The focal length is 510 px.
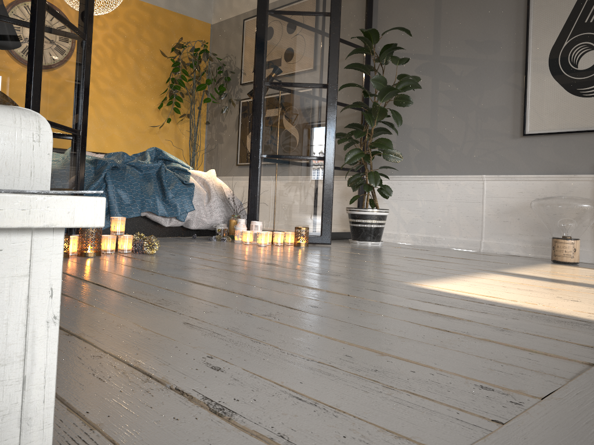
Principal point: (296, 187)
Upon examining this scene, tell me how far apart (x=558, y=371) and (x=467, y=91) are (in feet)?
11.2

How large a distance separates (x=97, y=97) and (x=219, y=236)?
285cm

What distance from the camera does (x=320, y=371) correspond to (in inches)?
38.9

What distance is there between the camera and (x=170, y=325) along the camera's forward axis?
1296 mm

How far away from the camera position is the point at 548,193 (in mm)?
3683

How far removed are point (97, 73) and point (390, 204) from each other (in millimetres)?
3566

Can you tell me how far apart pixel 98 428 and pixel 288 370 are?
1.24ft

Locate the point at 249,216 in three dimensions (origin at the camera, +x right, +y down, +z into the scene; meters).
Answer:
(-0.36, 0.22, 3.88)

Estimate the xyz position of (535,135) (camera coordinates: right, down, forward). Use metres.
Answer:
(1.75, -0.38, 3.76)

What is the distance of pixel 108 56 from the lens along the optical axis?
583 cm

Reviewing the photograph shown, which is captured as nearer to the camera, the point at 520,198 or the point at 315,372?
the point at 315,372

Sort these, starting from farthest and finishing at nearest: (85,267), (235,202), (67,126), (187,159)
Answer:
(187,159) → (235,202) → (67,126) → (85,267)

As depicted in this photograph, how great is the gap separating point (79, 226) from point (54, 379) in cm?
13

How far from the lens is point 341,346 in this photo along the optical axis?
1.18 metres

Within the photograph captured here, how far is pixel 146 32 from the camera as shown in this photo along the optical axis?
6.15 metres

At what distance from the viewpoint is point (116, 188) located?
11.7 ft

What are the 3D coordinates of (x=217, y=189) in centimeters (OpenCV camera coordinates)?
(-65, 2, 420)

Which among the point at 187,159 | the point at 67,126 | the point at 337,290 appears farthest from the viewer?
the point at 187,159

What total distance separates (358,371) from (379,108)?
9.84 ft

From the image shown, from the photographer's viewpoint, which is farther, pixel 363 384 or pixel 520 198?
pixel 520 198

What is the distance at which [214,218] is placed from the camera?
159 inches

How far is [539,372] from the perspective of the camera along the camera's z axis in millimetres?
1042

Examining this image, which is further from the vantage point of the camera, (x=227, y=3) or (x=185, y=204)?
(x=227, y=3)
